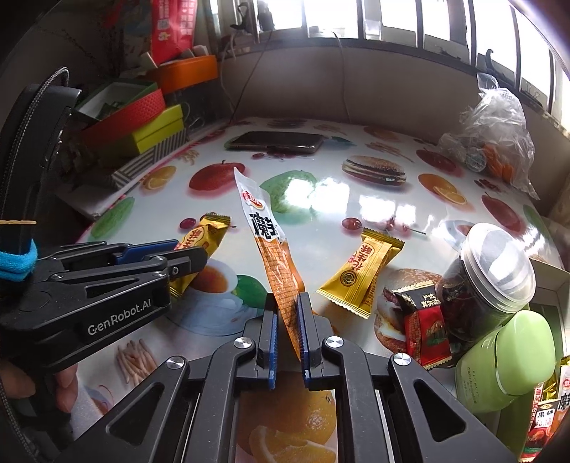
> Tell me the distance between point (266, 121) and the phone @ (278, 141).
18.7 cm
> Which is farther from the spot the photo was taken from, the gold packet @ (202, 238) or the phone @ (278, 141)?
the phone
> How far apart, point to point, are the gold packet @ (202, 238) and point (280, 263)?
7.5 cm
> Quick one: depth of point (266, 121)?
48.0 cm
> Which is at less depth: point (175, 154) or point (280, 263)?
point (280, 263)
> how far between point (447, 346) and point (457, 193)
23.1 cm
> For this image, determine the depth of point (457, 193).
23.5 cm
> Estimate how far from the lens point (318, 201) is.
23.3 cm
